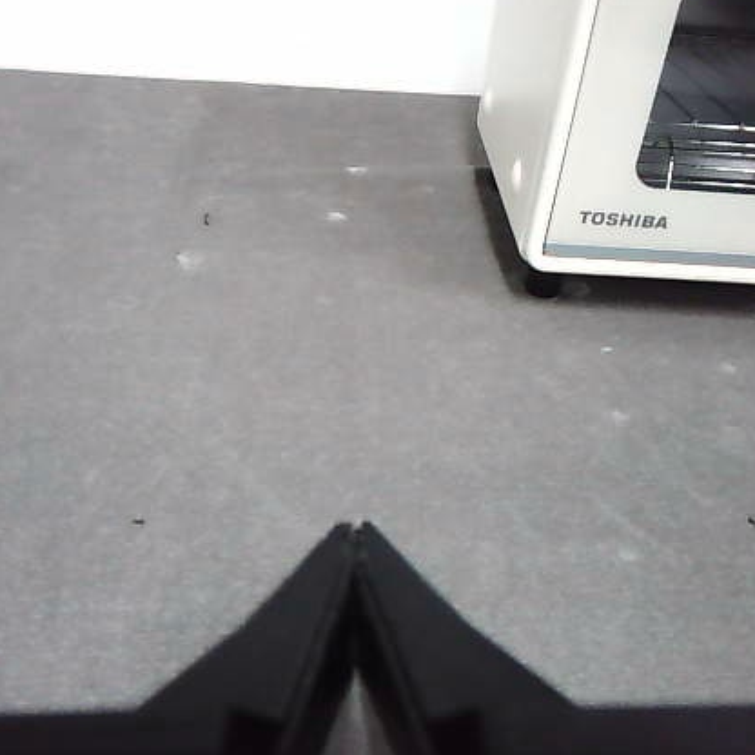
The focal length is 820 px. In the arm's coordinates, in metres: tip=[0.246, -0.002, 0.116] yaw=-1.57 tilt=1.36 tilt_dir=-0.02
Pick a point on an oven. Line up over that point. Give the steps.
Oven: pixel (567, 111)
Where the gripper would land: below the image
Error right in the image ≈ 0.091 m
Error up in the image ≈ 0.268 m
Image right, in the arm's axes = (cos(yaw), sin(yaw)) = (cos(-1.57), sin(-1.57)) = (0.001, -1.000)
Image up, in the arm's axes = (-sin(yaw), cos(yaw)) = (1.000, 0.001)
Move = error right · image right + error up · image up = 0.091 · (0.001, -1.000) + 0.268 · (1.000, 0.001) = (0.268, -0.091) m
New position = tip + move = (0.246, -0.002) + (0.268, -0.091) = (0.514, -0.093) m
Distance to move = √(0.268² + (-0.091)²) = 0.283 m
Lined up to begin with (within 0.02 m)? 0.283 ≥ 0.02, so no
